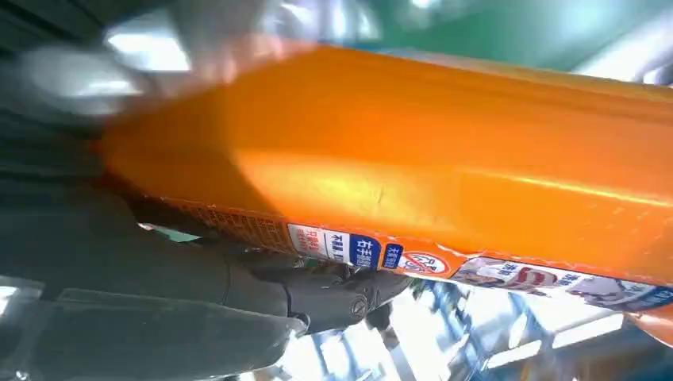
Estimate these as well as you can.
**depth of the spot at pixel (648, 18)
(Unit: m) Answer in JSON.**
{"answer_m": 0.513}

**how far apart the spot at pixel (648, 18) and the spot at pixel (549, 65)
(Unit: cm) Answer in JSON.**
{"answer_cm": 14.9}

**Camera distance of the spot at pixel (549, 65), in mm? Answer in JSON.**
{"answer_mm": 534}

